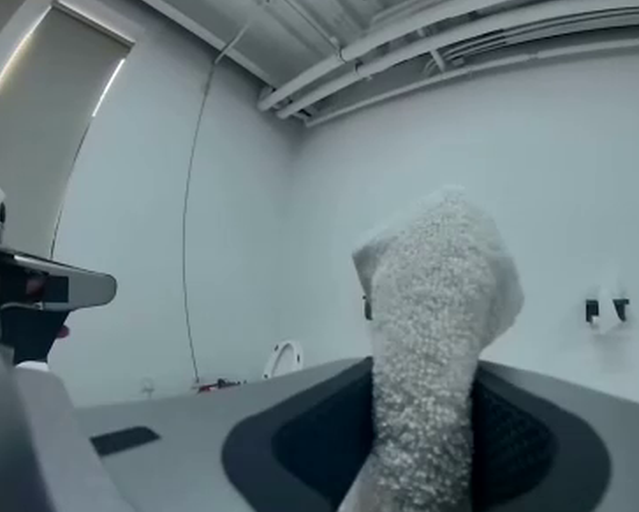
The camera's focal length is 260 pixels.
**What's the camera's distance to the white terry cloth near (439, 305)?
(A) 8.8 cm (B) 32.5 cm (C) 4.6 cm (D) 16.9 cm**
A

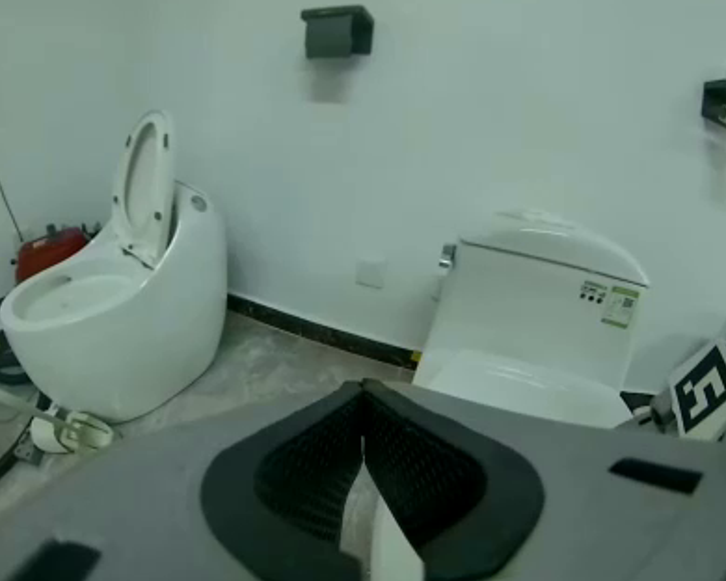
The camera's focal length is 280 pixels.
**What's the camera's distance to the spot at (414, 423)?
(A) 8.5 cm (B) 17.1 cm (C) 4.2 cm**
A

